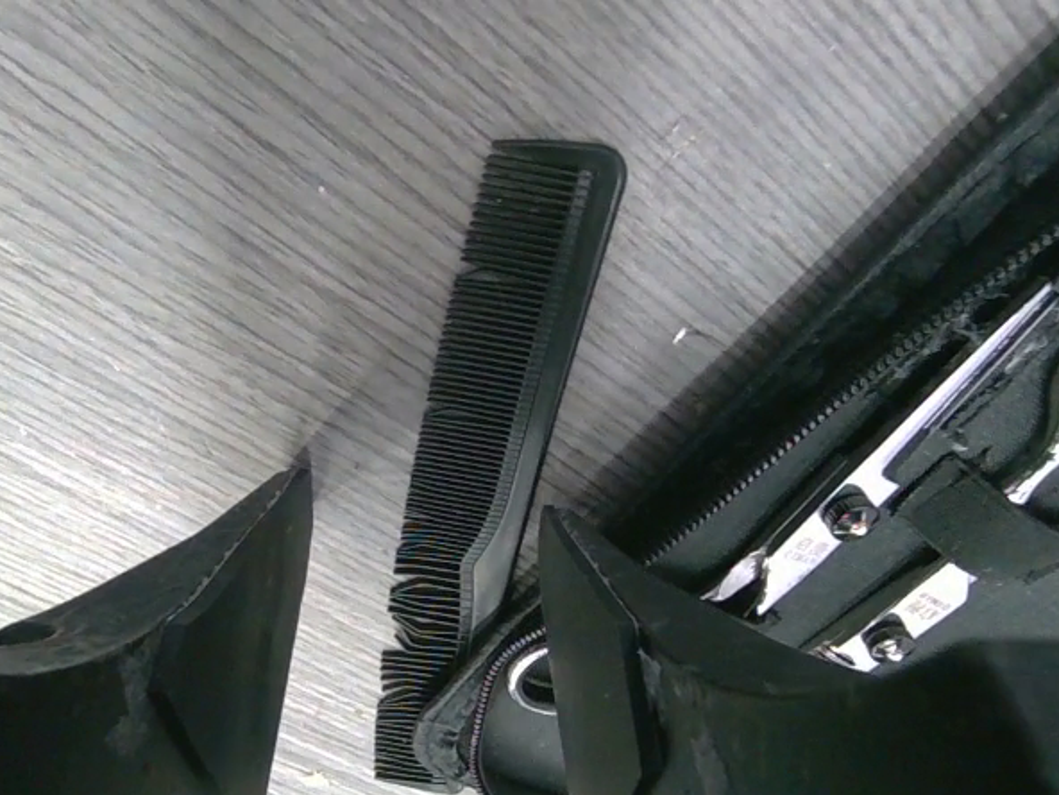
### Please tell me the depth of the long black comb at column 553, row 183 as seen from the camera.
11.6 cm

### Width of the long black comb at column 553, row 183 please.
2.3 cm

